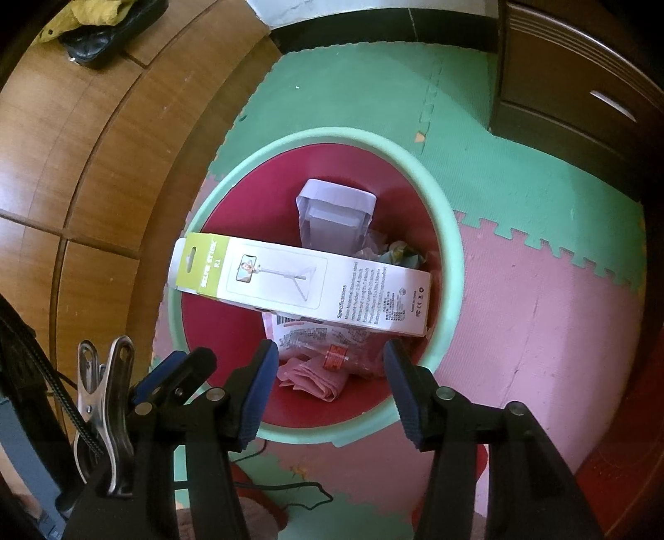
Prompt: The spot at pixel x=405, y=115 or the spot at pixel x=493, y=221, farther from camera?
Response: the spot at pixel x=405, y=115

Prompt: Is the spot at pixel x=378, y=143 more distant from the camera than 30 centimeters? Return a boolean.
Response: false

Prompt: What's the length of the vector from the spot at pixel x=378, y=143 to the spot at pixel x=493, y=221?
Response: 29.6 centimeters

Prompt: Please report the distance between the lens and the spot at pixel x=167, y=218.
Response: 55.7 centimeters

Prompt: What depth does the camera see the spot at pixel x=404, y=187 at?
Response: 17.4 centimeters

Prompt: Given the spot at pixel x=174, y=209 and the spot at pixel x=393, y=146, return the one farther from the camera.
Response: the spot at pixel x=174, y=209

